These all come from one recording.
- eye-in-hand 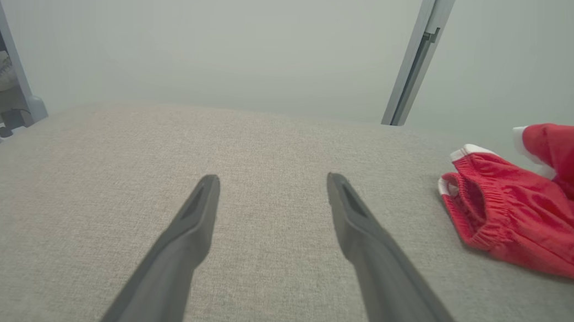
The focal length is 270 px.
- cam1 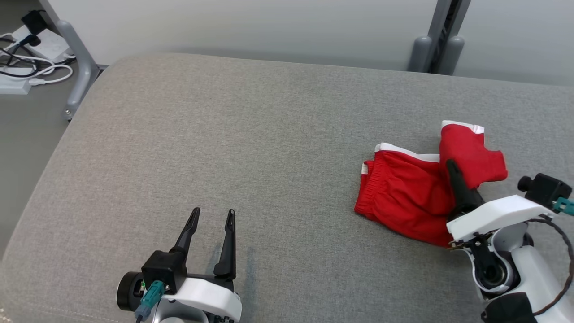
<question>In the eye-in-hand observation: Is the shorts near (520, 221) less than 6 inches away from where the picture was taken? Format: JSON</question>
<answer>{"result": false}</answer>
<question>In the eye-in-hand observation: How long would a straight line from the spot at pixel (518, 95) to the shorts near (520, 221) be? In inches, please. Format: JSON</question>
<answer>{"result_in": 27.0}</answer>
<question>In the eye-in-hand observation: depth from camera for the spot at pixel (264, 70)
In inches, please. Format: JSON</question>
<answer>{"result_in": 25.7}</answer>
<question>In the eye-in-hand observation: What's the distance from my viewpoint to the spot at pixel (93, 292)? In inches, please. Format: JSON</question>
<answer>{"result_in": 6.8}</answer>
